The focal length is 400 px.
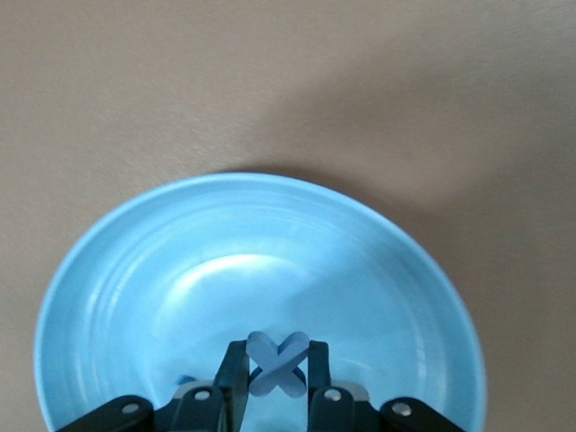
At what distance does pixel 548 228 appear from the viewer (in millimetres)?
170

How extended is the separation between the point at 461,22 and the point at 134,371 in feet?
0.719

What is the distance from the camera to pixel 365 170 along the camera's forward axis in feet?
0.576

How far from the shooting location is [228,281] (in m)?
0.188

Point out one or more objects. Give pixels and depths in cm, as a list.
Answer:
- blue plate (228, 256): 18.5 cm

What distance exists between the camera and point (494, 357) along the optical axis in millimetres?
183

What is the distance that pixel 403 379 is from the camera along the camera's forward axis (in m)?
0.185

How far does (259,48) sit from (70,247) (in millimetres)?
132

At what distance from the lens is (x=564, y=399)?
0.599 ft

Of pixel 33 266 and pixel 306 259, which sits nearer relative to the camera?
pixel 306 259

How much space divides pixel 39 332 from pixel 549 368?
0.234 meters

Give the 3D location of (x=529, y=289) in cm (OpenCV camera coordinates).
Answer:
(11.0, 3.3, 17.6)

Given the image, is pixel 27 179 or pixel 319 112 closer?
pixel 319 112

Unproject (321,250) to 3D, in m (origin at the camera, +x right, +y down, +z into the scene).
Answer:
(0.015, 0.016, 0.179)

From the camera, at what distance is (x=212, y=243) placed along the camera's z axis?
0.184 meters

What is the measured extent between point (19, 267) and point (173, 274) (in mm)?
84

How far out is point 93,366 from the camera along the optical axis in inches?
7.76
